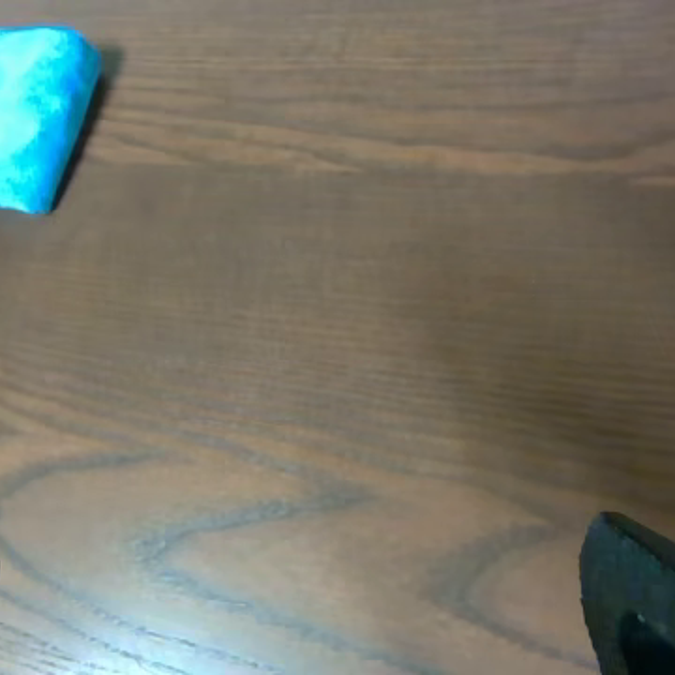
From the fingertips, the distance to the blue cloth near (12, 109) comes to 37.3 cm.
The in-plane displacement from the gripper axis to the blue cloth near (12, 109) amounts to 16.9 cm left and 4.2 cm up.
